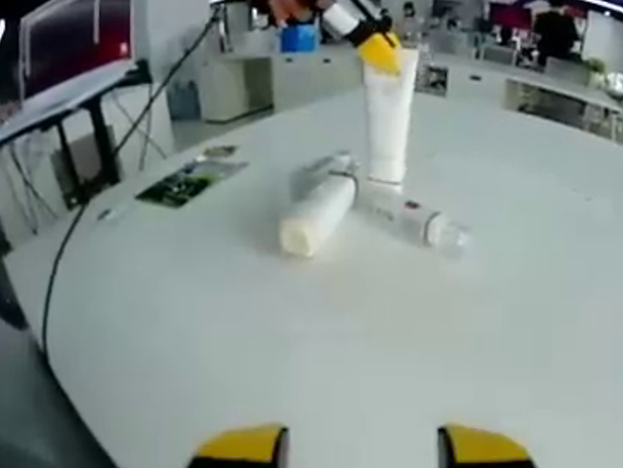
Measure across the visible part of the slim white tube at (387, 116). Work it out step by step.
True span ≈ 4.6 cm
Opposite edges: (366, 114), (409, 119)
Span in the image = √((409 − 366)² + (119 − 114)²) = 43 px
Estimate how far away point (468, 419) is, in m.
0.211
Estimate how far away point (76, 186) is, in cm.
132.9
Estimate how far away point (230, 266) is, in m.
0.336
